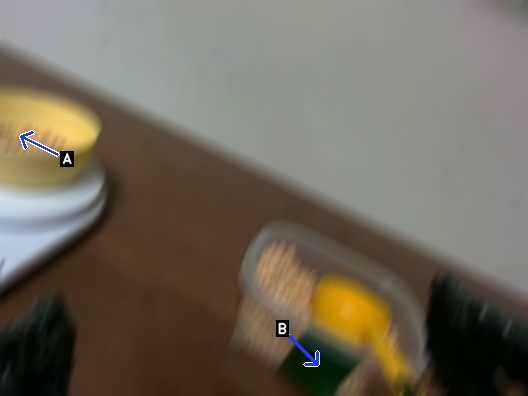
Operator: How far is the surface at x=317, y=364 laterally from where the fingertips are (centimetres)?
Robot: right: 5.8
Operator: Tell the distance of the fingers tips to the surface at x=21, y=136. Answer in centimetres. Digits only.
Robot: 32.9
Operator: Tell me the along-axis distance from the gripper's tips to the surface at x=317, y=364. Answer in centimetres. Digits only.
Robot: 11.8
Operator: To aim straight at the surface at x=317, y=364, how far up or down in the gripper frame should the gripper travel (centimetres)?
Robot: down: 15.4
